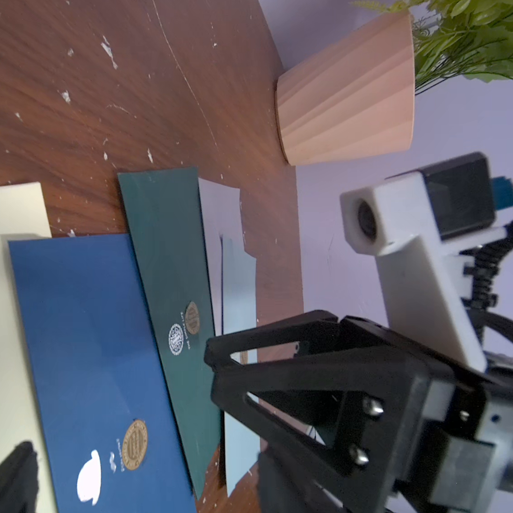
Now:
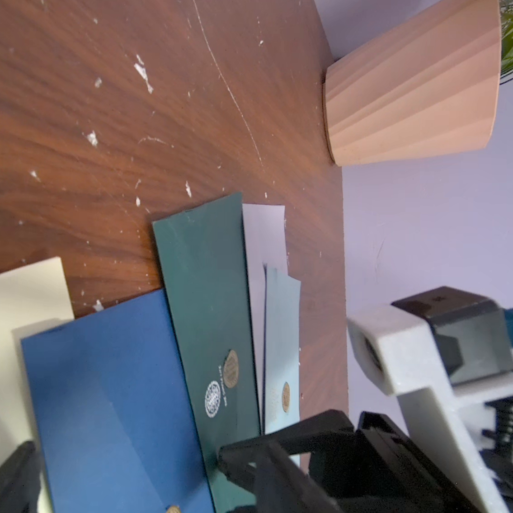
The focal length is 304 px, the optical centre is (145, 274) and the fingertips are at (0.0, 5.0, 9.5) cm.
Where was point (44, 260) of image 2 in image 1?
[27, 183]
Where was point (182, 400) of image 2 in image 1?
[147, 332]
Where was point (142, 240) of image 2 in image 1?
[109, 189]
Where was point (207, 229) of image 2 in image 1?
[166, 191]
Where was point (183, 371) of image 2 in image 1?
[147, 307]
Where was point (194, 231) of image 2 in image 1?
[155, 190]
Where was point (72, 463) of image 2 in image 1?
[52, 354]
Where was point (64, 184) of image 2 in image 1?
[43, 128]
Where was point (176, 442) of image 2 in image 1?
[142, 365]
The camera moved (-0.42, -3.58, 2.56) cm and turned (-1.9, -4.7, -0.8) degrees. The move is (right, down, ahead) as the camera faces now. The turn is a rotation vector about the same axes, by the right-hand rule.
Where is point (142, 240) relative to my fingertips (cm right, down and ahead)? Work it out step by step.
In image 1: (109, 189)
Lens distortion: small
Without the rotation = (109, 189) rotated by (1.9, 4.7, 0.8) degrees = (135, 178)
Shift in y = 178 − 240 = -62 px
Pixels from centre = 178 − 274 = -96 px
Depth = (focal length × move down − pixels from centre × move ahead) ÷ shift = (304 × (-3.58) − (-96) × 2.56) ÷ (-62) = (-1088.32 − (-245.76)) ÷ (-62) = -842.56 ÷ (-62) = 13.6 cm
Right of the camera = (x − centre x) × depth ÷ focal length = (142 − 145) × 13.6 ÷ 304 = -0.1 cm
Down from the camera = (y − centre y) × depth ÷ focal length = (240 − 274) × 13.6 ÷ 304 = -1.5 cm
Offset = (right, down, depth) − fingertips = (-0.1, -1.5, 13.6) − (0.0, 5.0, 9.5) = (-0.1, -6.5, 4.1) cm
Between the fingers? no
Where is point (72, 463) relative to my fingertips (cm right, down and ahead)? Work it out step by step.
In image 1: (52, 354)
Lens distortion: small
Without the rotation = (52, 354) rotated by (1.9, 4.7, 0.8) degrees = (78, 341)
Shift in y = 341 − 463 = -122 px
Pixels from centre = 341 − 274 = 67 px
Depth = (focal length × move down − pixels from centre × move ahead) ÷ shift = (304 × (-3.58) − 67 × 2.56) ÷ (-122) = (-1088.32 − 171.52) ÷ (-122) = -1259.84 ÷ (-122) = 10.3 cm
Right of the camera ≈ -2.5 cm
Down from the camera ≈ 5.9 cm
Offset = (right, down, depth) − fingertips = (-2.5, 5.9, 10.3) − (0.0, 5.0, 9.5) = (-2.5, 0.9, 0.8) cm
Between the fingers? maybe
